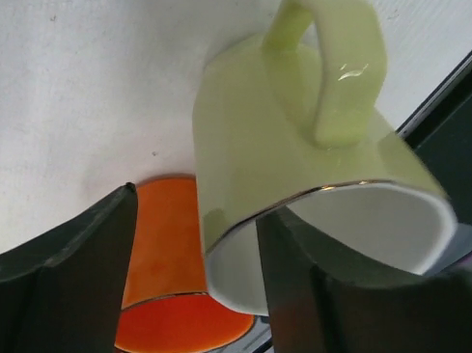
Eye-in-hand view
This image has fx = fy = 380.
Distance between end-effector fingertips and the orange mug @ (171, 317)?
~13.9 cm
